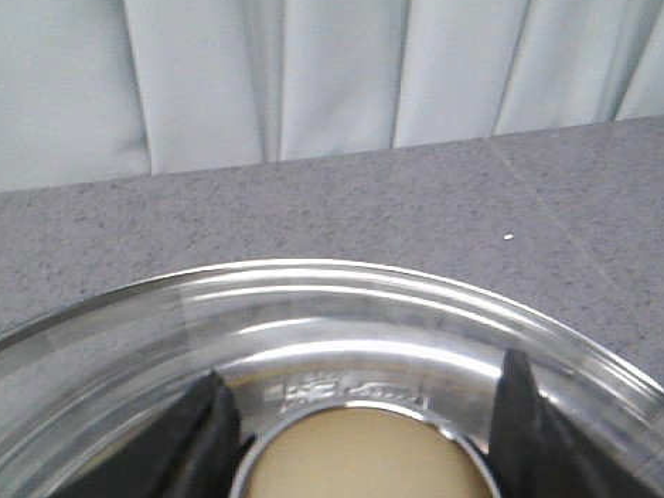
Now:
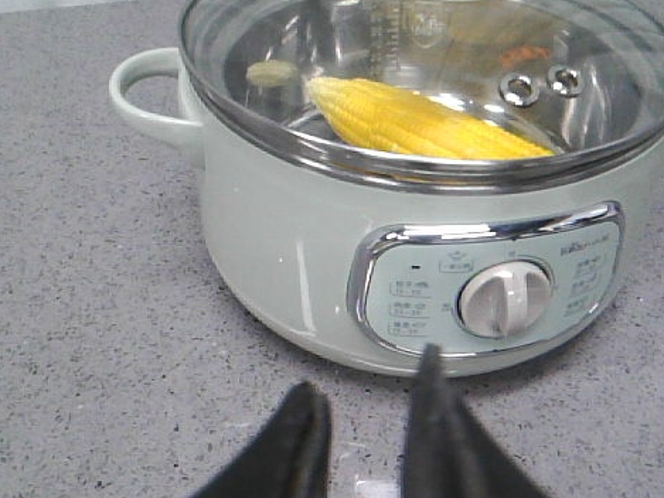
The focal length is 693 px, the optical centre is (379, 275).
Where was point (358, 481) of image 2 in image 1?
out of view
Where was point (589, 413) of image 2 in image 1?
out of view
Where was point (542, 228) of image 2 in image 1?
out of view
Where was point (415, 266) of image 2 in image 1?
out of view
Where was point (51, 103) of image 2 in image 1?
out of view
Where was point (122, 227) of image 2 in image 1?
out of view
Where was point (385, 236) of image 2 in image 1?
out of view
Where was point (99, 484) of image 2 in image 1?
out of view
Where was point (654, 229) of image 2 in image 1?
out of view
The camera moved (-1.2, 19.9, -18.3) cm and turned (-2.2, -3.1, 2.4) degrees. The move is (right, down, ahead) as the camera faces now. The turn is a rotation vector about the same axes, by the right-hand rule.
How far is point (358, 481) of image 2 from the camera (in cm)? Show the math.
Match in image 1: out of view, so can't triangulate
Estimated depth ~ 31.5 cm
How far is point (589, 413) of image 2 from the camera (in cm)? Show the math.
Match in image 1: out of view, so can't triangulate
Estimated depth ~ 34.6 cm
